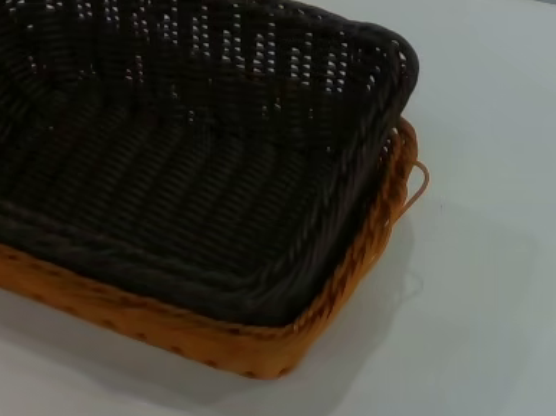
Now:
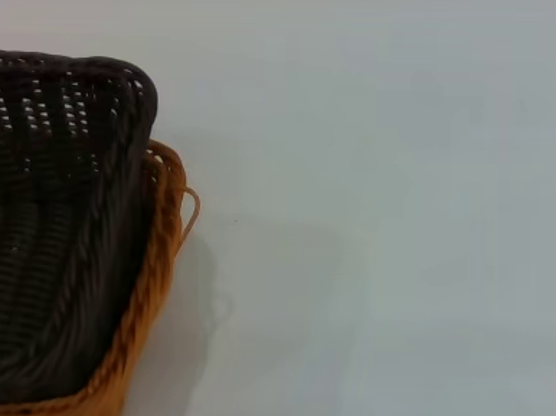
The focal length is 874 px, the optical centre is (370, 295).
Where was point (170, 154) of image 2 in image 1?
[408, 128]
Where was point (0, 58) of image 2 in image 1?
[282, 5]
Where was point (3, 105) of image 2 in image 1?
[272, 50]
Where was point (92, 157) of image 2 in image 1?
[337, 116]
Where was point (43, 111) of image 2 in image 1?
[307, 63]
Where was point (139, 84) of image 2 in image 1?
[403, 56]
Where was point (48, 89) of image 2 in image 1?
[318, 44]
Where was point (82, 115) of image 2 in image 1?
[341, 75]
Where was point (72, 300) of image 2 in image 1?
[306, 240]
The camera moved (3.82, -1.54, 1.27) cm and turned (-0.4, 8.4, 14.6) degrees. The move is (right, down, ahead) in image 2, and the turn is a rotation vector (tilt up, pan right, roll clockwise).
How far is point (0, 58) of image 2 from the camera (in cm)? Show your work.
Same point in image 1: (282, 5)
Lens distortion: small
With the camera's turn undone = (282, 5) rotated by (0.4, -8.4, -14.6) degrees = (76, 38)
Shift in x = 76 - 0 = 76 px
Pixels from centre = 76 - 370 = -294 px
Depth = (focal length * move right - pixels from centre * move ahead) / shift = (874 * 3.82 - (-294) * 1.27) / 76 = (3338.68 - (-373.38)) / 76 = 3712.06 / 76 = 48.8 cm
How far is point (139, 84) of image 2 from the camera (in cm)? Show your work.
Same point in image 1: (403, 56)
Lens distortion: small
With the camera's turn undone = (403, 56) rotated by (0.4, -8.4, -14.6) degrees = (213, 63)
Shift in x = 213 - 139 = 74 px
Pixels from centre = 213 - 370 = -157 px
Depth = (focal length * move right - pixels from centre * move ahead) / shift = (874 * 3.82 - (-157) * 1.27) / 74 = (3338.68 - (-199.39)) / 74 = 3538.07 / 74 = 47.8 cm
